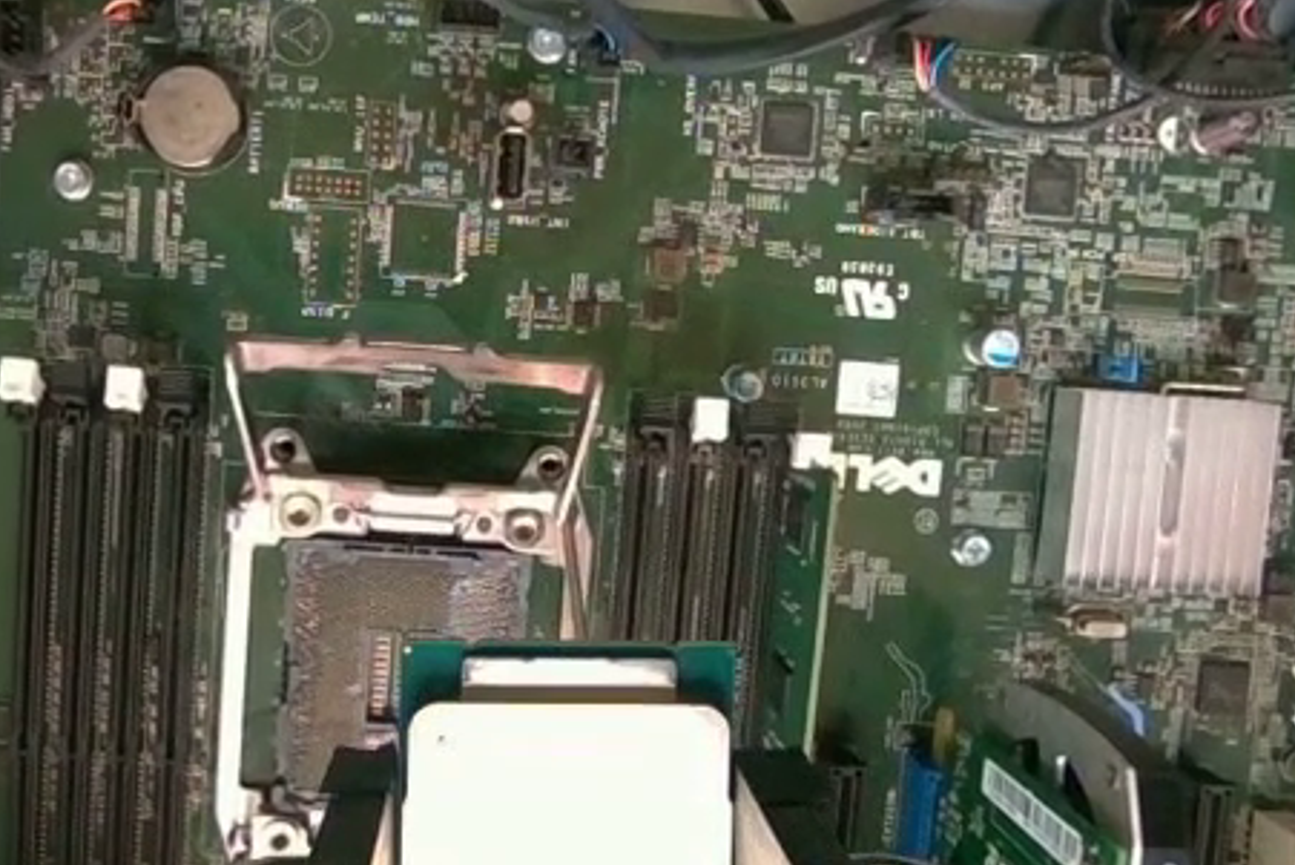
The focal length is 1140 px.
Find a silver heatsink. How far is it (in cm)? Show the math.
Location: (1152, 492)
Endpoints: (1046, 492), (1270, 503)
Apparent span = sqrt((1270 - 1046)^2 + (503 - 492)^2) = 224 px
Actual span ≈ 4.7 cm
Distance = focal length * actual span / apparent span = 1140 * 4.7 / 224 = 23.9 cm
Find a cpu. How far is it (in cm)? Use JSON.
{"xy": [561, 854], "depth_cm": 14.4}
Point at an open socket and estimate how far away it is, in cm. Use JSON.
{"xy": [363, 645], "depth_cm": 24.1}
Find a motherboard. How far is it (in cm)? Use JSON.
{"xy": [449, 228], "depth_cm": 24.0}
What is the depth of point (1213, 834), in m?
0.246
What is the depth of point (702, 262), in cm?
24.3
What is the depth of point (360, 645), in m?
0.241
